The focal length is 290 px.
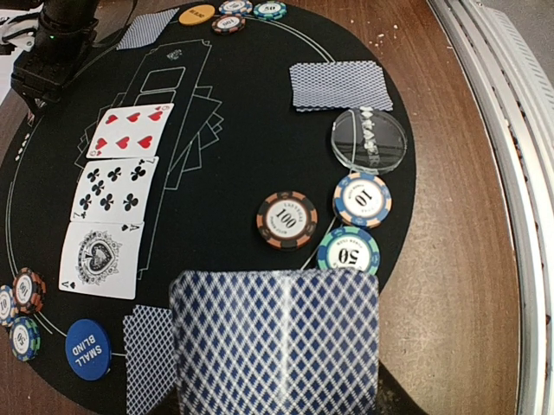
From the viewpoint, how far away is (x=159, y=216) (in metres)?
0.210

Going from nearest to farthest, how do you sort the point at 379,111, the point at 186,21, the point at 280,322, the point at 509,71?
1. the point at 280,322
2. the point at 379,111
3. the point at 509,71
4. the point at 186,21

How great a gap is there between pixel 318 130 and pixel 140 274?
0.582 ft

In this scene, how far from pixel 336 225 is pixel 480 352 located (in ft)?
0.468

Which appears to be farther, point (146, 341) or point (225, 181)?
point (225, 181)

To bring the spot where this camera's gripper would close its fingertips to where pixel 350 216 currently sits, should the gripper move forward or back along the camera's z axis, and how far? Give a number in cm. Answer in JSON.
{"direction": "forward", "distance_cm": 9.6}

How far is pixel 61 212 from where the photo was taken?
0.723 ft

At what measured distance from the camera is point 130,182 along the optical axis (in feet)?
0.729

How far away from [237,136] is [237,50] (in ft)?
0.388

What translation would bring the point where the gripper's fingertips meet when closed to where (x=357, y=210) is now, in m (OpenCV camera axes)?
(0.048, -0.057, 0.097)

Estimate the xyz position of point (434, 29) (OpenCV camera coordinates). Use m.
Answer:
(0.188, -0.233, 0.279)

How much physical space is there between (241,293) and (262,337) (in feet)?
0.038

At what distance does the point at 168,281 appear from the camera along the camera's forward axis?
0.192 m

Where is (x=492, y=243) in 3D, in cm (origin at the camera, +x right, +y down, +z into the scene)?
(16.1, 2.1, 18.6)

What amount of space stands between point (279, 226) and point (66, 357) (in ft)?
0.679

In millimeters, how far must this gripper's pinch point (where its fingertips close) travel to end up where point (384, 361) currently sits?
105

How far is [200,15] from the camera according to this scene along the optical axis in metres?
0.303

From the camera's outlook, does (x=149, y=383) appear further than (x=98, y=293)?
No

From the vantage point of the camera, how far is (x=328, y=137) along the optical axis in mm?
223

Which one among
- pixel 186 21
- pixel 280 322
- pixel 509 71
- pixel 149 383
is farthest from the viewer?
pixel 186 21

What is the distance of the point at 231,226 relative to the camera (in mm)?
203

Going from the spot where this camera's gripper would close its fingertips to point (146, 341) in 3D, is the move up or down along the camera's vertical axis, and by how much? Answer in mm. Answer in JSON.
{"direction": "down", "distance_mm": 34}

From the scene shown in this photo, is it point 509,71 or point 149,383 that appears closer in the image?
point 149,383

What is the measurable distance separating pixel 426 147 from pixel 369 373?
0.675 ft

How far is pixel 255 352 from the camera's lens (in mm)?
62

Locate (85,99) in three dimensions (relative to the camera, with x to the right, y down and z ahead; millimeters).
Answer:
(-237, -139, 273)

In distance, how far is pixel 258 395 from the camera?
0.059 metres
